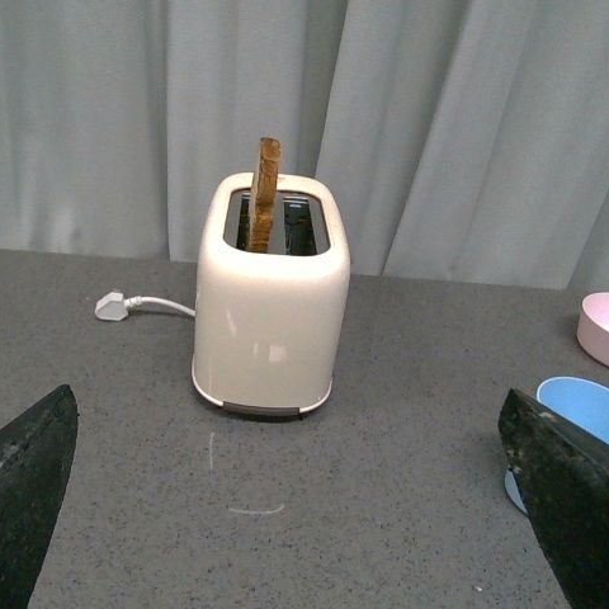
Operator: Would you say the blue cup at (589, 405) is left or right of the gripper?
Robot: To reach the blue cup at (589, 405), the hand has to go right.
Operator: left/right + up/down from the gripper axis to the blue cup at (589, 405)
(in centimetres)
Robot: The sideways and vertical offset from the gripper's axis to the blue cup at (589, 405) is 27.5 centimetres to the right and 20.2 centimetres down.
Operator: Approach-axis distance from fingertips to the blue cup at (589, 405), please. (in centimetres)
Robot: The forward distance from the fingertips along the tool axis to the blue cup at (589, 405) is 23.4 centimetres.
